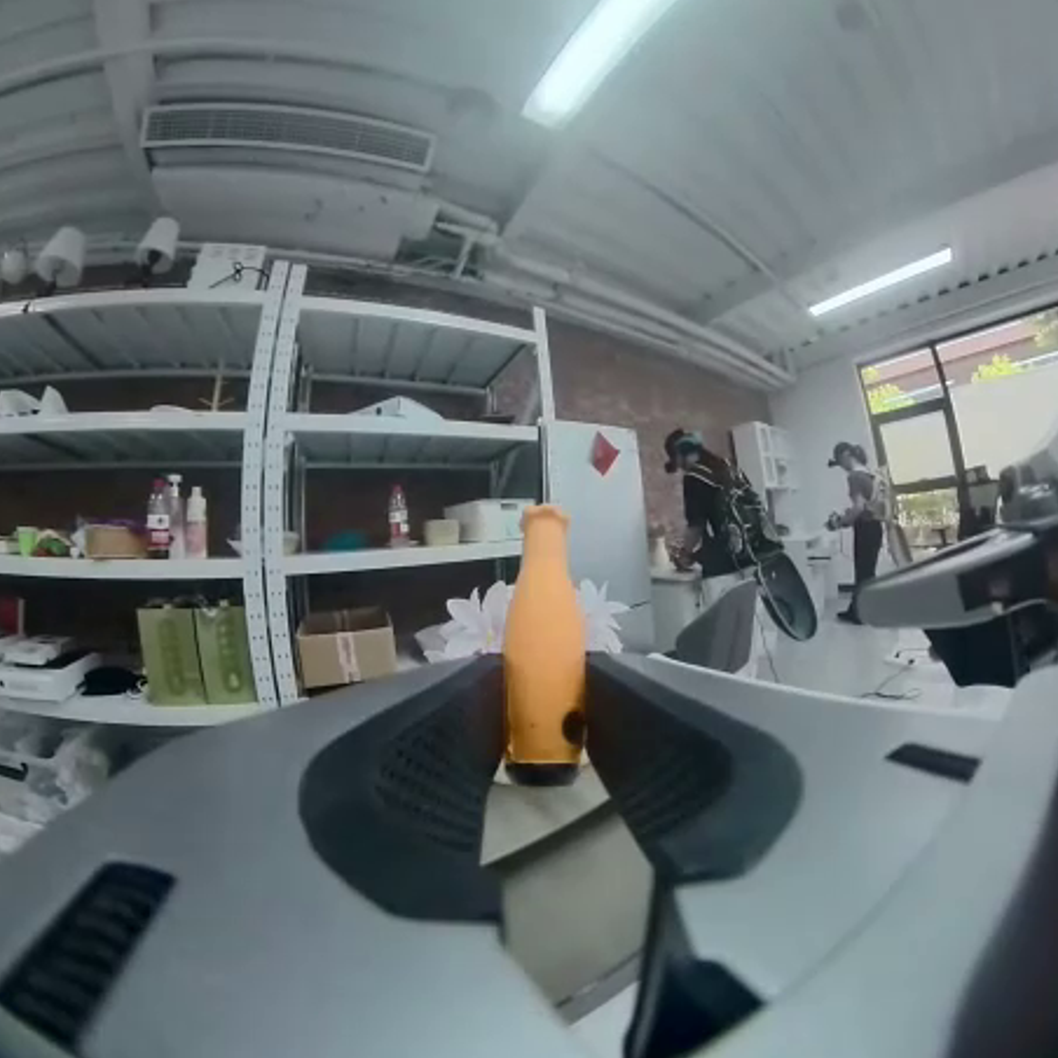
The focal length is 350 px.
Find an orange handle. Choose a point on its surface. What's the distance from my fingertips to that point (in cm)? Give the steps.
Where the fingertips would meet: at (551, 649), depth ~ 11.0 cm
Orange handle: at (544, 658), depth ~ 9.9 cm
Forward = object depth - fingertip depth = 9.9 - 11.0 = -1.1 cm
Right of the fingertips ~ -0.3 cm
Down from the fingertips ~ -0.2 cm
Distance = sqrt(forward**2 + right**2 + down**2) = sqrt((-1.1)**2 + (-0.3)**2 + (-0.2)**2) = 1.2 cm
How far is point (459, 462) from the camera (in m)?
1.76
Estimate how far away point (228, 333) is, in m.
1.01
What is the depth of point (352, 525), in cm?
151.7
